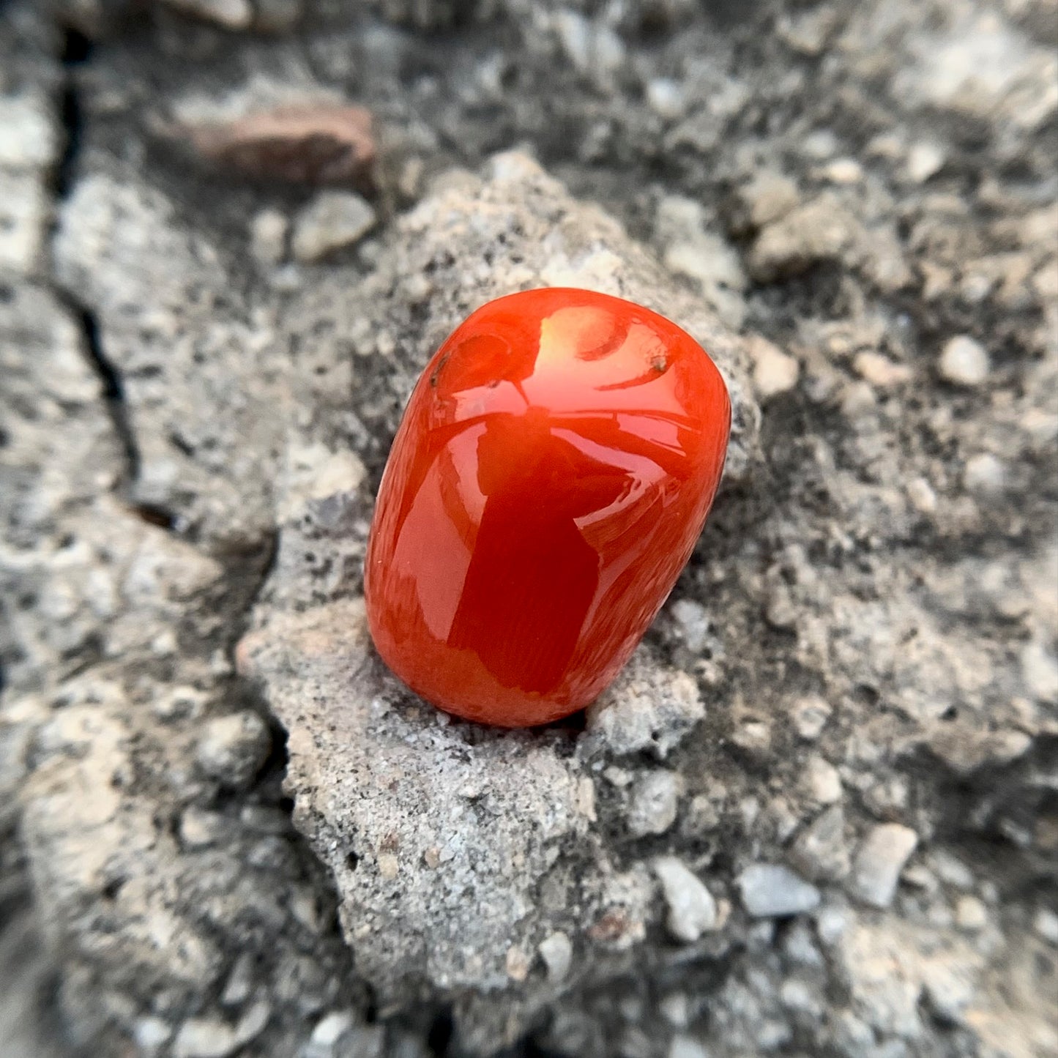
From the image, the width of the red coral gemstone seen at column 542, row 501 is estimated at 0.01 meters.
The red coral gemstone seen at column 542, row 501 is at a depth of 0.04 meters.
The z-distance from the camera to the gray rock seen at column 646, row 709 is 0.05 meters.
